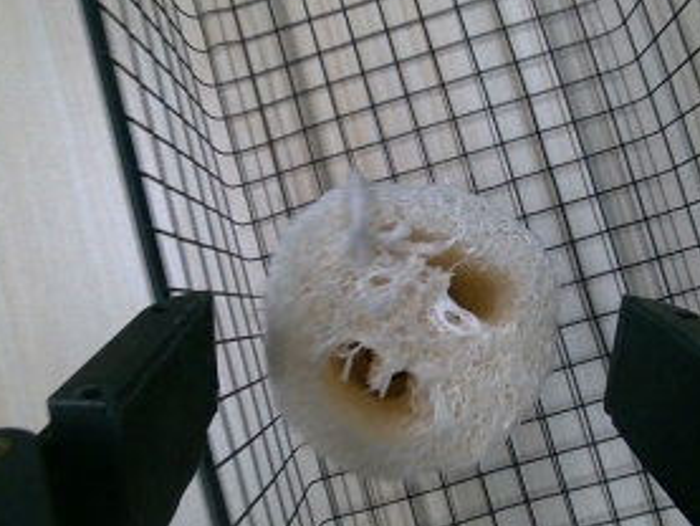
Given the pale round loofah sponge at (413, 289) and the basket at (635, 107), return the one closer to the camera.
Closer: the pale round loofah sponge
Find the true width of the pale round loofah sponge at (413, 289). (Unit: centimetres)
5.6 cm
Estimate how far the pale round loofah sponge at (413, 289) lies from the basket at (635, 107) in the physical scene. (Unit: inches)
Estimated: 5.1 in.
